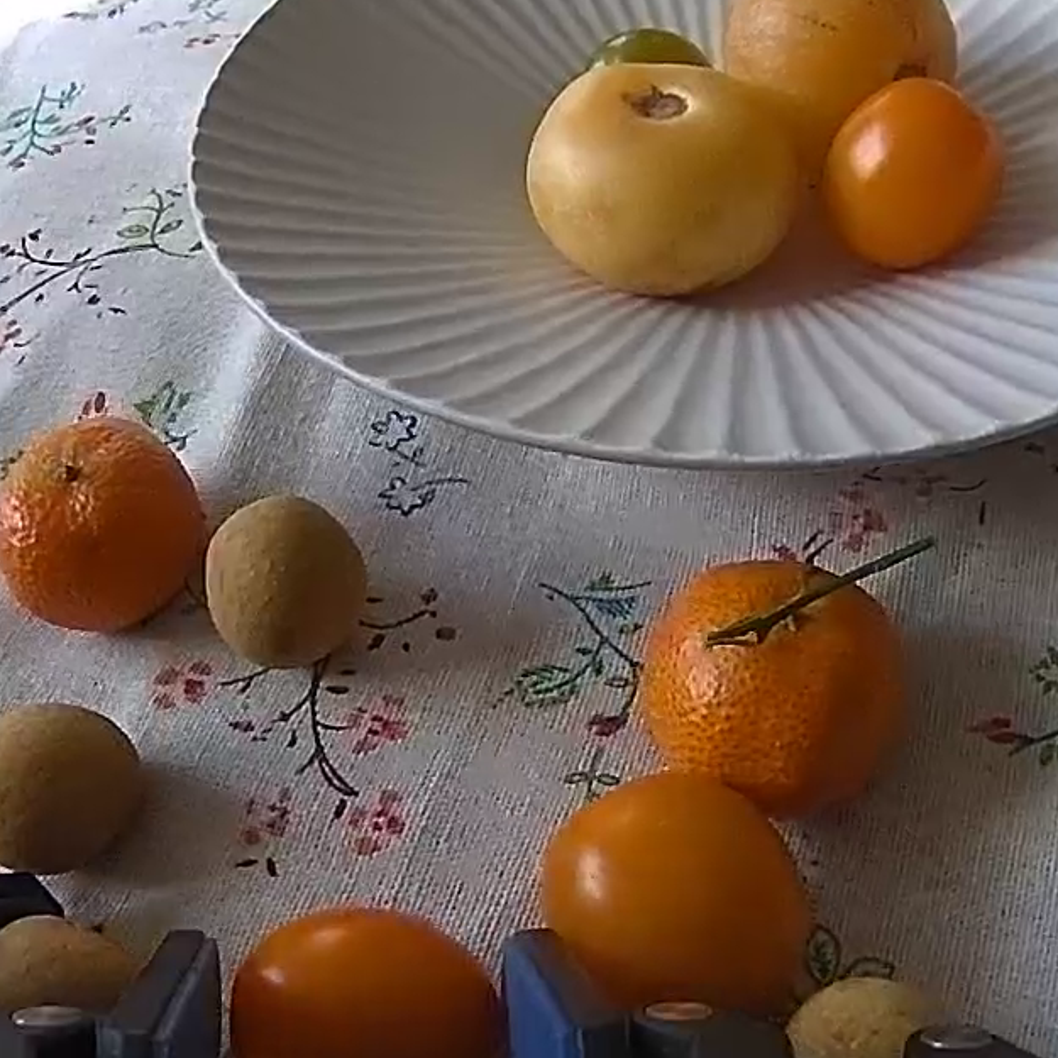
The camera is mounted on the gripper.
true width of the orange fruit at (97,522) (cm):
4
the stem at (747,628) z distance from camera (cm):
16
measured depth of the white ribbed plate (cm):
25
